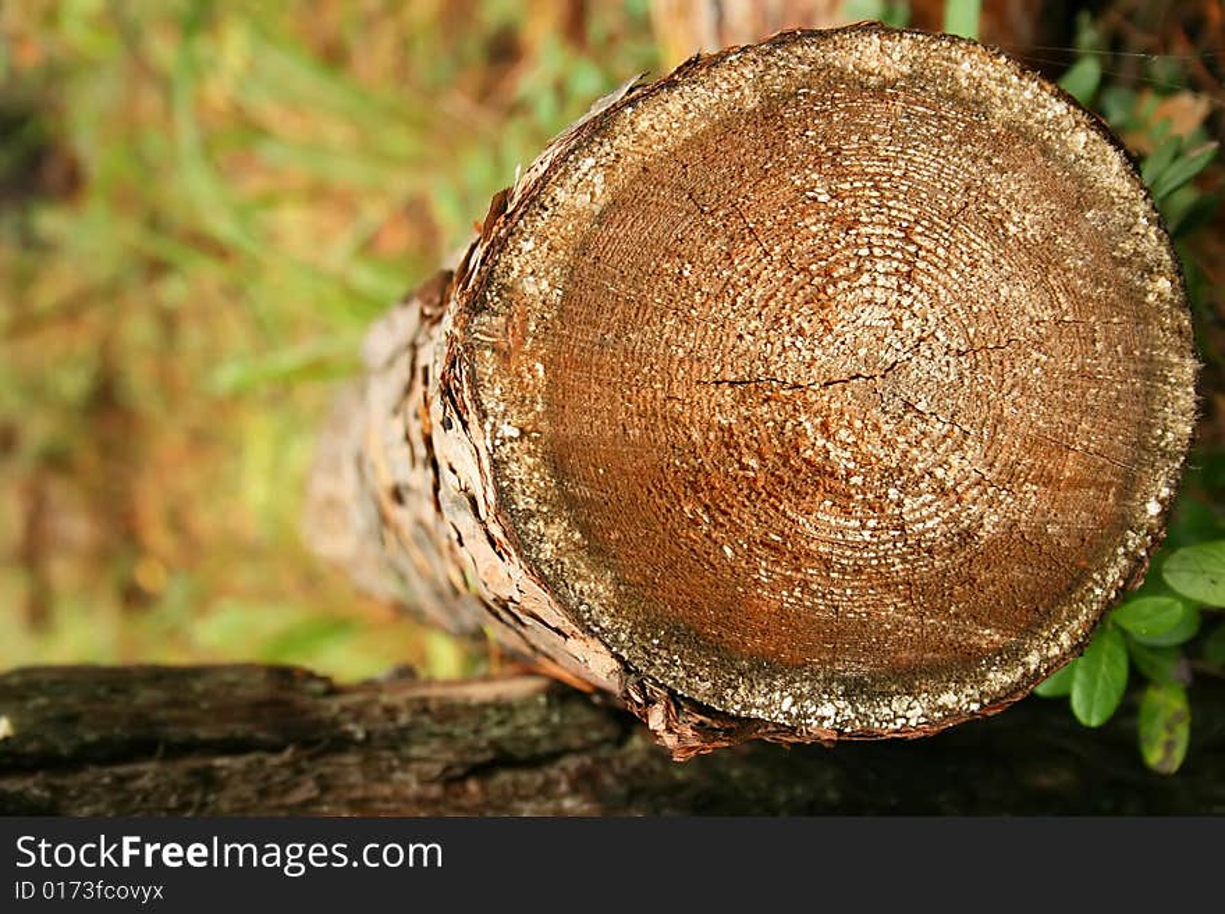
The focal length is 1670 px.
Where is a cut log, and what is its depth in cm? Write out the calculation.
Pixel: (794, 395)
Endpoints: (334, 500), (1176, 284)
Apparent size = √((1176 − 334)² + (500 − 284)²) = 869 px
Physical size ≈ 16.2 cm
Distance from the camera = focal length × physical size / apparent size = 1670 × 16.2 / 869 = 31.1 cm
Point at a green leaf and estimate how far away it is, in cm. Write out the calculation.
Pixel: (1100, 678)
Endpoints: (1087, 725), (1112, 625)
Apparent size = √((1112 − 1087)² + (725 − 625)²) = 103 px
Physical size ≈ 2.2 cm
Distance from the camera = focal length × physical size / apparent size = 1670 × 2.2 / 103 = 35.7 cm
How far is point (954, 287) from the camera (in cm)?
31.3
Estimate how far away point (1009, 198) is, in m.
0.315
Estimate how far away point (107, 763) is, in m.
0.377
